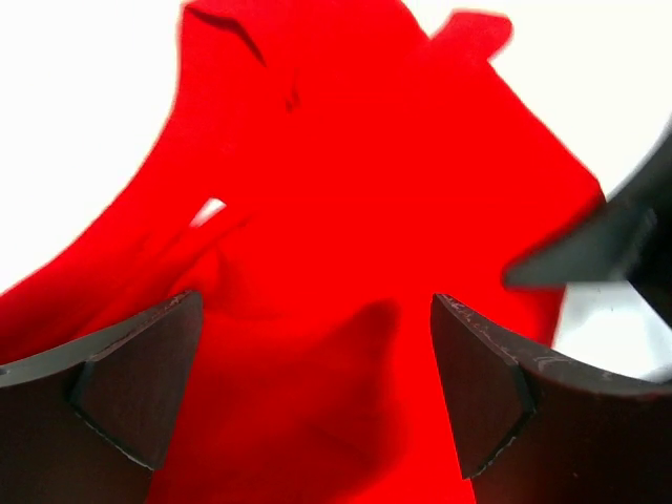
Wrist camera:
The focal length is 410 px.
farther one between the spot at (106,311) and the spot at (245,81): The spot at (245,81).
the spot at (463,292) distance to camera: 9 inches.
measured depth of the spot at (587,164): 11 inches.
the spot at (233,278) depth (from camera): 6 inches.
the spot at (245,81)–the spot at (233,278) distance: 3 inches.
sensor-to-spot at (428,390) distance: 8 inches.
